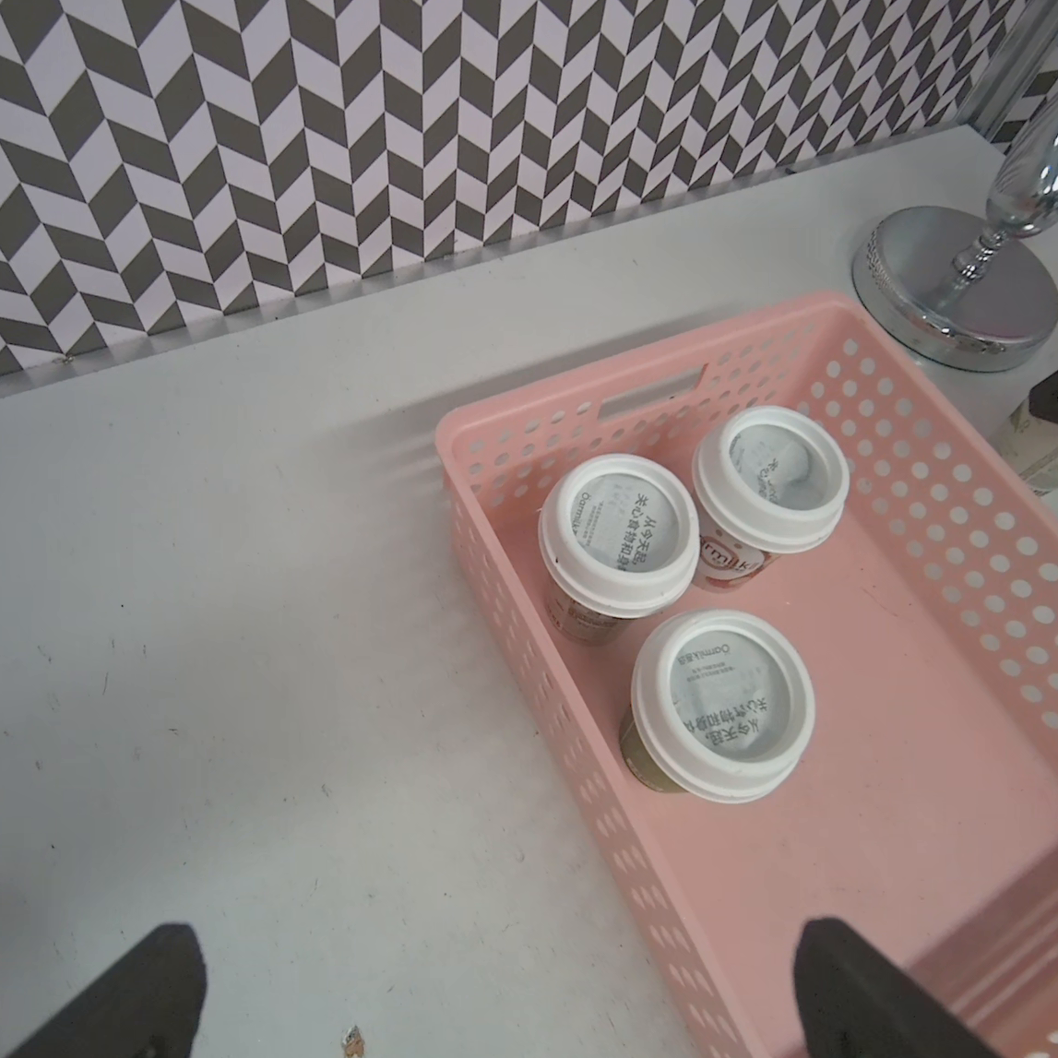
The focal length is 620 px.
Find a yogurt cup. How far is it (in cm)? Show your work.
Pixel: (768, 466)
Endpoints: (769, 406), (773, 556)
Span in the image = sqrt((773 - 769)^2 + (556 - 406)^2) = 150 px
Actual span: about 7.5 cm
Depth = focal length * actual span / span in the image = 620 * 7.5 / 150 = 31.0 cm
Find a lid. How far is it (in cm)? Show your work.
Pixel: (621, 516)
Endpoints: (618, 454), (618, 617)
Span in the image = 617 - 454 = 163 px
Actual span: about 7.3 cm
Depth = focal length * actual span / span in the image = 620 * 7.3 / 163 = 27.8 cm
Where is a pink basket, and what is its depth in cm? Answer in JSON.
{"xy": [1033, 808], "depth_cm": 31.5}
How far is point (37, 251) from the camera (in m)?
0.347
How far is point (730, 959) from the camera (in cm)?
27.3
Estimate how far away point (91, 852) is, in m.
0.270
